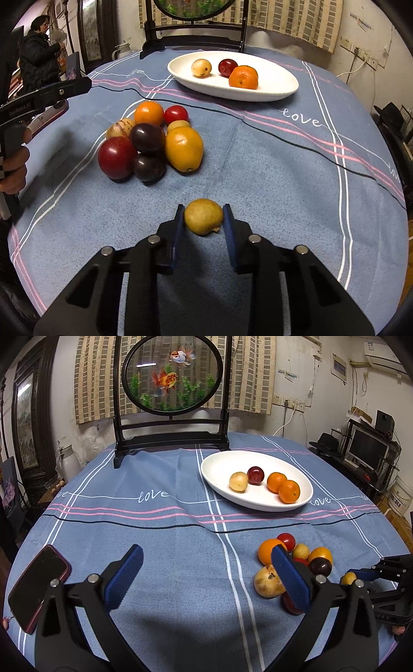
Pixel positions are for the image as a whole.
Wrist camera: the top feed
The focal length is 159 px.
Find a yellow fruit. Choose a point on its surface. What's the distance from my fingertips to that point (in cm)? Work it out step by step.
Where the fingertips would meet: pixel (206, 212), depth ~ 12.9 cm
Yellow fruit: pixel (203, 217), depth ~ 10.7 cm
Ahead = object depth - fingertip depth = 10.7 - 12.9 = -2.2 cm
Right of the fingertips ~ -0.2 cm
Down from the fingertips ~ -0.3 cm
Straight-line distance = sqrt(ahead**2 + right**2 + down**2) = sqrt((-2.2)**2 + (-0.2)**2 + (-0.3)**2) = 2.2 cm
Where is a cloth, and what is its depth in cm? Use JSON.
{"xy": [271, 165], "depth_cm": 15.2}
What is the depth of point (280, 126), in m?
0.191
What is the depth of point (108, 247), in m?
0.066
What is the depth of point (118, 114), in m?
0.214
